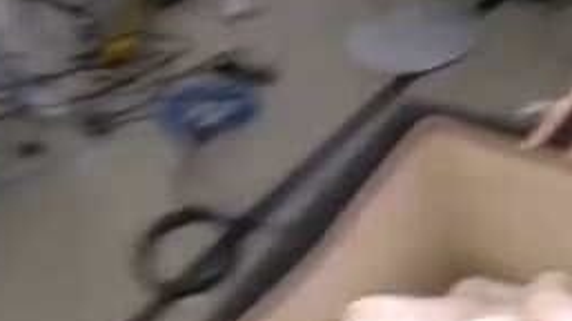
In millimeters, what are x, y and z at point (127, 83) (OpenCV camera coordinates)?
(-538, -254, 2573)

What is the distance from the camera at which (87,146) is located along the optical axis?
2354 mm

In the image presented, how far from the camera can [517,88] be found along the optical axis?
1956 mm

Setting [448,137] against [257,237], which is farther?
[257,237]

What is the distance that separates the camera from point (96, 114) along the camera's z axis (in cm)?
247.4

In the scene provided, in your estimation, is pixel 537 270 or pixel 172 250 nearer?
pixel 537 270

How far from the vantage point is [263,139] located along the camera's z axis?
6.981 ft

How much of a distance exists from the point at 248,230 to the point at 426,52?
78.4 centimetres

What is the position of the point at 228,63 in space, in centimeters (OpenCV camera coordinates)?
(-18.4, -30.6, 243.4)

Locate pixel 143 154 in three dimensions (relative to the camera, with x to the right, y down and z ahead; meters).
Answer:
(-0.427, -0.010, 2.234)

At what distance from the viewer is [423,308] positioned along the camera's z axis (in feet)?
1.509

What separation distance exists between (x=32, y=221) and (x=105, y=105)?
0.531 meters

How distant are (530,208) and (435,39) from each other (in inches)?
71.27

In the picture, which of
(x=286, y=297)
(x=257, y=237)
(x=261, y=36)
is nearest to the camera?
(x=286, y=297)

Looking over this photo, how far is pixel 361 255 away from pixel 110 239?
5.281 ft

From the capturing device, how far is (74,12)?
292.3 cm

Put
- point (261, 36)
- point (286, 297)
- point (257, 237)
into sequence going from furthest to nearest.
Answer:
point (261, 36)
point (257, 237)
point (286, 297)

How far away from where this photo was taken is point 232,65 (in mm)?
2422

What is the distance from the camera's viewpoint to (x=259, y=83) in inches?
92.82

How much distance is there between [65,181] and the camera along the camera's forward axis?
2240mm

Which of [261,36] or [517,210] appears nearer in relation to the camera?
[517,210]

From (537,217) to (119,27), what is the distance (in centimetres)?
254.4

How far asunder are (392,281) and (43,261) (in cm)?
166.9
